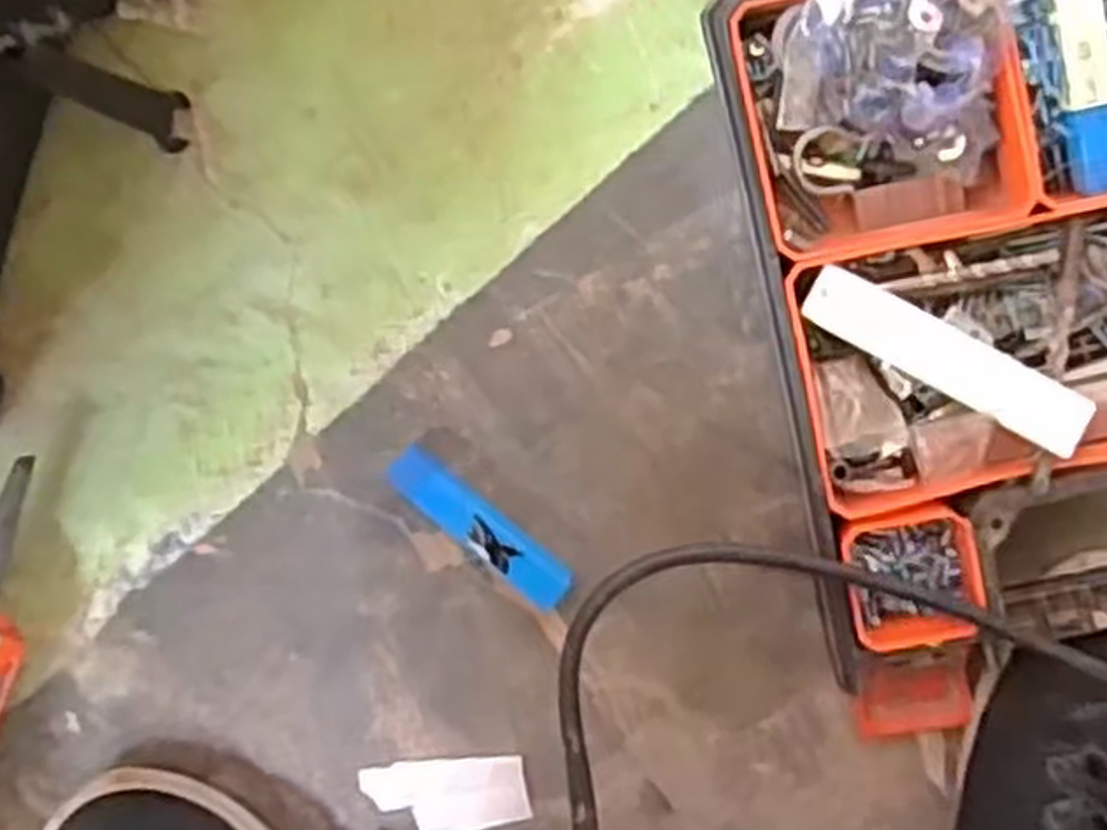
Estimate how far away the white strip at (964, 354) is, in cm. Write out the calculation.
Endpoints: (810, 287), (1084, 434)
True span ≈ 12.7 cm
Span in pixels = sqrt((1084 - 810)^2 + (434 - 287)^2) = 311 px
Focal length ≈ 1210 px
Depth = focal length * true span / span in pixels = 1210 * 12.7 / 311 = 49.4 cm
